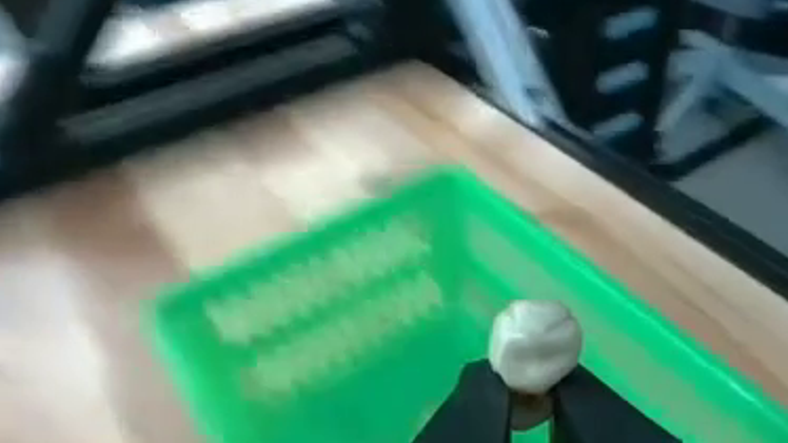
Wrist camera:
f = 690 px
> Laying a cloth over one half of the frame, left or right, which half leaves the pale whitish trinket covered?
Right.
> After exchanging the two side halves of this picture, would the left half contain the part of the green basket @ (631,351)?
Yes.
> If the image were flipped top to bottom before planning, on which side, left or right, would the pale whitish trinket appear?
Right.
